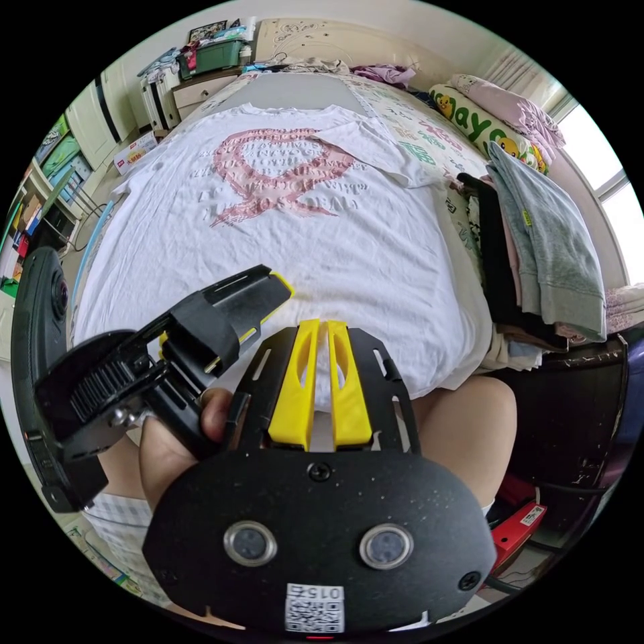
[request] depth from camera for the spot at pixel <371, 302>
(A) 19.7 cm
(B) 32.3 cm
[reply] A
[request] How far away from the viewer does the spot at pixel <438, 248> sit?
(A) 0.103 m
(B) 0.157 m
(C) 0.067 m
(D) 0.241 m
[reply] D
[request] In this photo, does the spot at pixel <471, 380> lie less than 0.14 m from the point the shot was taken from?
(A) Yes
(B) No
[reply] B
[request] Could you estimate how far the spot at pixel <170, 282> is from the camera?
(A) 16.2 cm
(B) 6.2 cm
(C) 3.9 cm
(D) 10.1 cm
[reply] A
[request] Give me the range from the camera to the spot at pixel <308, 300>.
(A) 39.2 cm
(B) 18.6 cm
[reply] B
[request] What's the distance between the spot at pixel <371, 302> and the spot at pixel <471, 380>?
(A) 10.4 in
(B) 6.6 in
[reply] A
